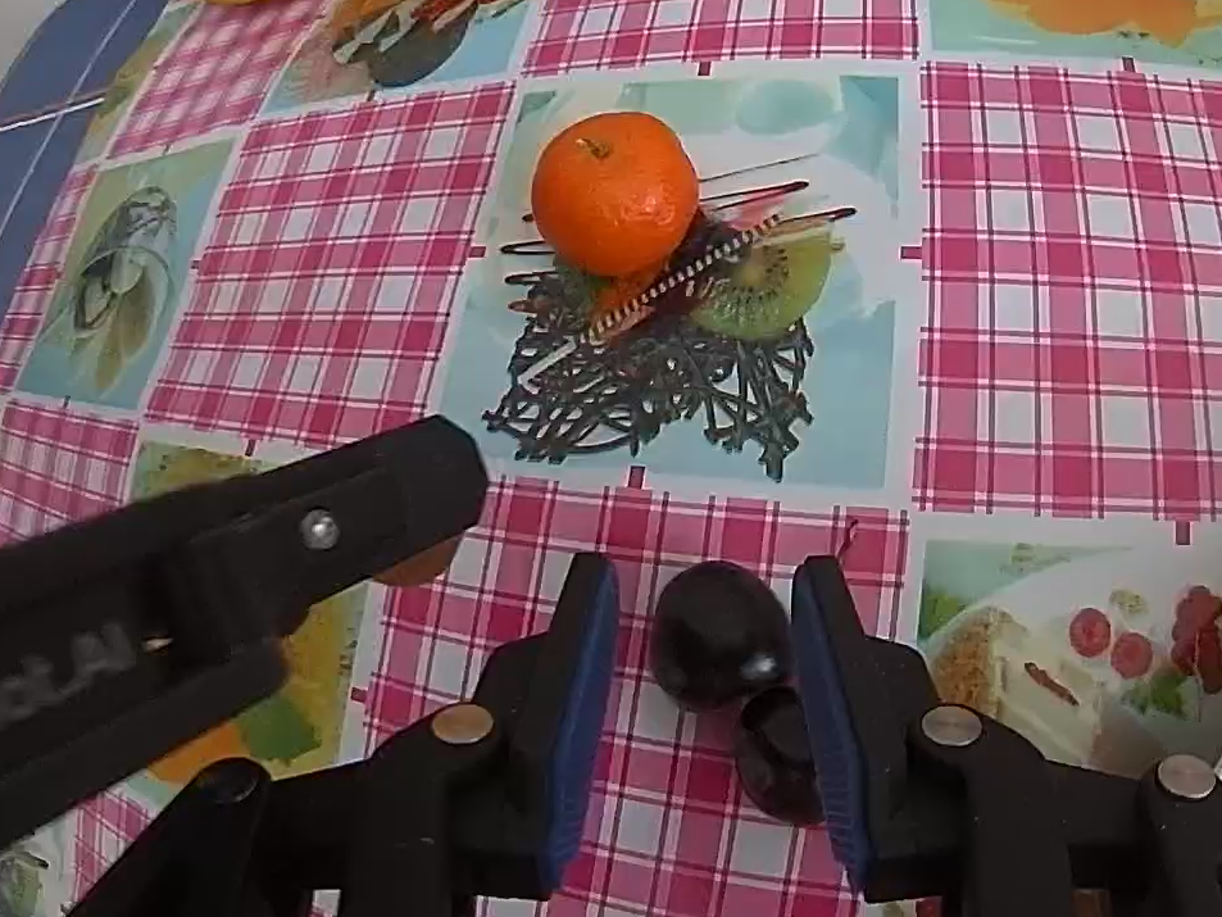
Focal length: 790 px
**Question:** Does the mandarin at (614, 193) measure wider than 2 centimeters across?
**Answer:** yes

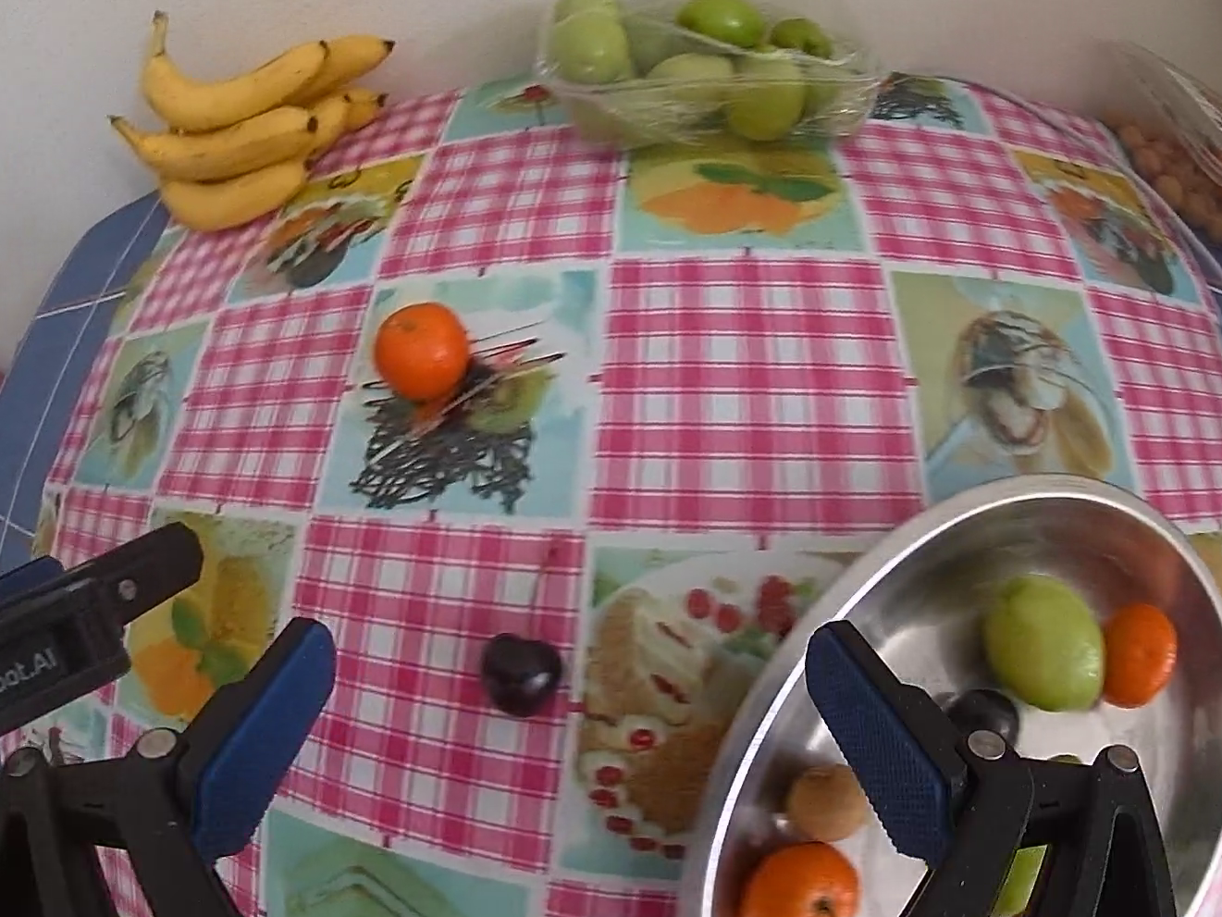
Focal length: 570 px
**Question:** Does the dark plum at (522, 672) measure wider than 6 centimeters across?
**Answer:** no

